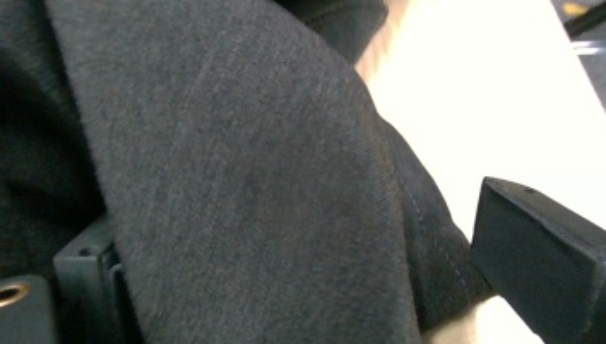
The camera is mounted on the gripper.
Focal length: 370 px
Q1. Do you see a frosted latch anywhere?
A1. Nope

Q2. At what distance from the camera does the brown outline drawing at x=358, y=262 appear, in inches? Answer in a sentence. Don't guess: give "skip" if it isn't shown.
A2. skip

